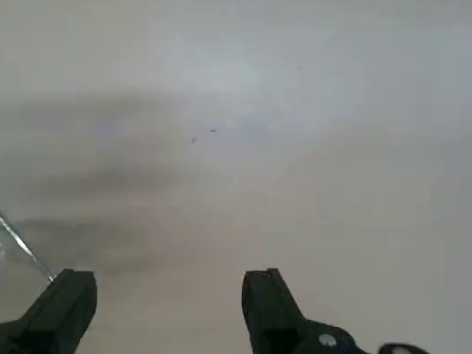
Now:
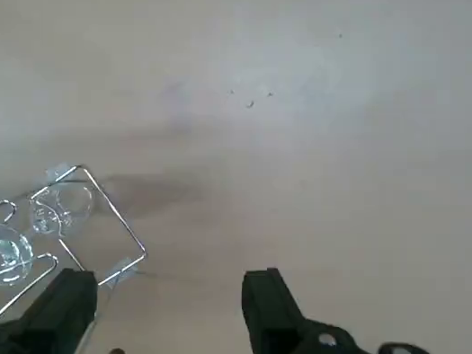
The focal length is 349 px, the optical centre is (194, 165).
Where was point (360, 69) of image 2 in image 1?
[311, 105]
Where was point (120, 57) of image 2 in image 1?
[38, 82]
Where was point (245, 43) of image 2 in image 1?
[186, 72]
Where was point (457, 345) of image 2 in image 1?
out of view
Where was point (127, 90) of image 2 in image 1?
[46, 122]
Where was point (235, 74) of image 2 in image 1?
[174, 106]
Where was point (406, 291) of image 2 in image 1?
[352, 332]
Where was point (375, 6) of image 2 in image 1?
[328, 38]
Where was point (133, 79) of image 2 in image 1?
[54, 109]
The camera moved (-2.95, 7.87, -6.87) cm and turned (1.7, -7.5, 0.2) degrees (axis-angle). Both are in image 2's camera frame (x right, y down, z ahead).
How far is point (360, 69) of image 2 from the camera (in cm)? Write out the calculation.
Same point in image 1: (311, 105)
Lens distortion: small
Without the rotation = (311, 105) rotated by (-1.7, 7.5, -0.2) degrees = (364, 112)
Shift in y = 112 - 69 = 43 px
Pixels from centre = 112 - 165 = -53 px
Depth = (focal length * move down - pixels from centre * move ahead) / shift = (349 * 7.87 - (-53) * (-6.87)) / 43 = (2746.63 - 364.11) / 43 = 2382.52 / 43 = 55.4 cm
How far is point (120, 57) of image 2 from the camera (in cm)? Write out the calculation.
Same point in image 1: (38, 82)
Lens distortion: small
Without the rotation = (38, 82) rotated by (-1.7, 7.5, -0.2) degrees = (91, 97)
Shift in y = 97 - 57 = 40 px
Pixels from centre = 97 - 165 = -68 px
Depth = (focal length * move down - pixels from centre * move ahead) / shift = (349 * 7.87 - (-68) * (-6.87)) / 40 = (2746.63 - 467.16) / 40 = 2279.47 / 40 = 57.0 cm
